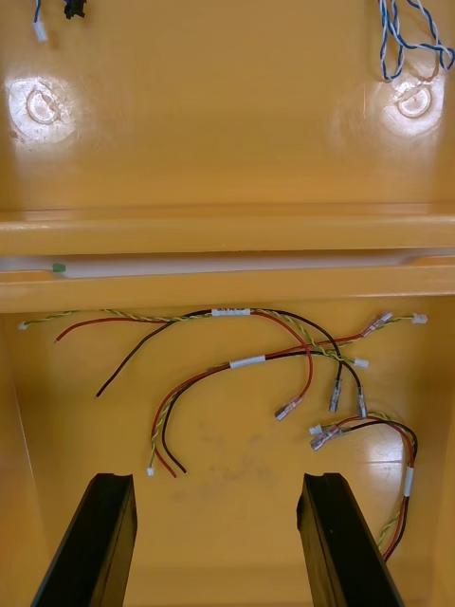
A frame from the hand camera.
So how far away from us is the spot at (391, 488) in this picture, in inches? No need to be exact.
Approx. 11 inches
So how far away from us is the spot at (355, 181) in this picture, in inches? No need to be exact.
Approx. 8 inches
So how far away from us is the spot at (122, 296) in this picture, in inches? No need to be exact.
Approx. 7 inches
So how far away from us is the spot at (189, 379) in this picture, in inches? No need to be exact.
Approx. 10 inches
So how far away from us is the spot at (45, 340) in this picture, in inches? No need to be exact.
Approx. 9 inches
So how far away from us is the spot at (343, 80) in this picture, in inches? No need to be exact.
Approx. 8 inches
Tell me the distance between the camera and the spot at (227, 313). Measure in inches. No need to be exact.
Approx. 9 inches
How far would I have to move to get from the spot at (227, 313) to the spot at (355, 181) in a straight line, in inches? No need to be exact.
Approx. 4 inches
